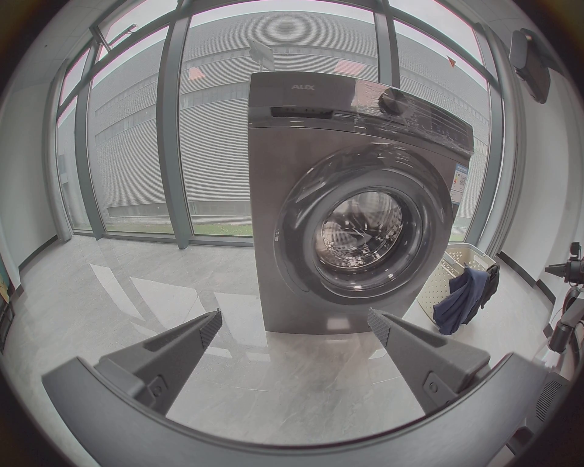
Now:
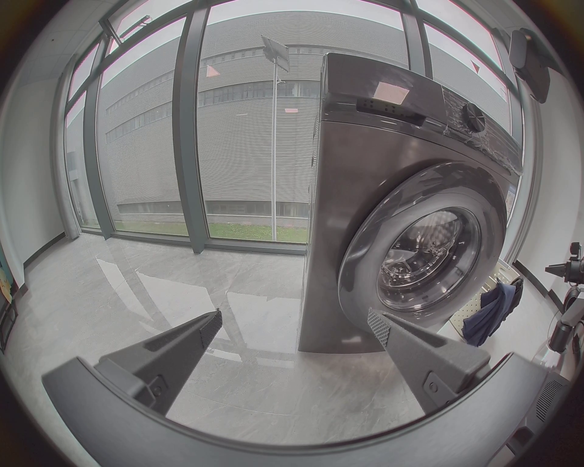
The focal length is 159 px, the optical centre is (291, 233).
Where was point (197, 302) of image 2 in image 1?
[180, 290]
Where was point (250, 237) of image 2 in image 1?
[231, 232]
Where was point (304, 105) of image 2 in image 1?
hidden
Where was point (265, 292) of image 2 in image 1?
[242, 281]
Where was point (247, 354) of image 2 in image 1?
[220, 333]
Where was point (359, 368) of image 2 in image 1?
[323, 349]
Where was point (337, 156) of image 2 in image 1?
[261, 155]
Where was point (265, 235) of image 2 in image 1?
[244, 230]
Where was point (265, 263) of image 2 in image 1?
[244, 255]
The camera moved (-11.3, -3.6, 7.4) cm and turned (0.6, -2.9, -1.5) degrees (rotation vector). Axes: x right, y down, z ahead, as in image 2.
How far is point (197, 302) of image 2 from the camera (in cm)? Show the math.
Same point in image 1: (180, 290)
Lens distortion: too large to triangulate
Estimated depth: about 70.4 cm
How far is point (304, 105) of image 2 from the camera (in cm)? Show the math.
Same point in image 1: hidden, so can't triangulate
Estimated depth: about 75.2 cm
